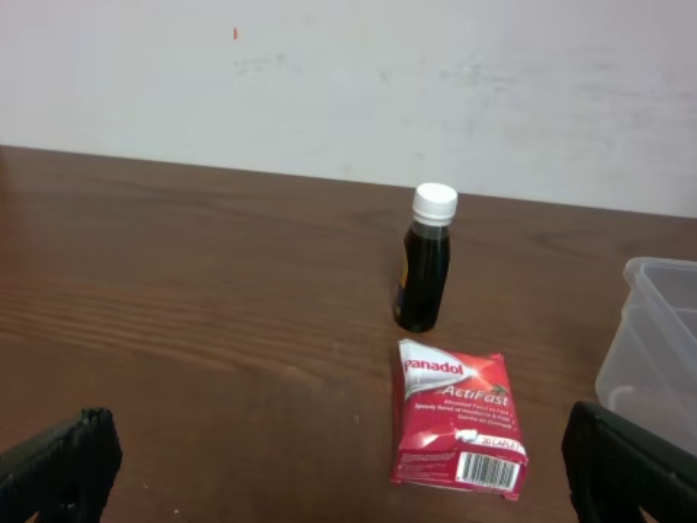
Q1. The spot at (578, 236) vs the spot at (295, 455), which is nearer the lens?
A1. The spot at (295, 455)

Q2. From the camera's point of view, is the spot at (305, 160) more than 0.2 m away?
A2. Yes

Q3. Going by depth from the camera, is the spot at (163, 343) the nearer one relative to the spot at (166, 55)?
A3. Yes

Q4. Say which is more distant from the camera: the spot at (50, 198) or the spot at (189, 173).
A4. The spot at (189, 173)

Q5. what's the real distance the spot at (578, 236) to the spot at (166, 55)
I need it in m.
A5. Around 0.518 m

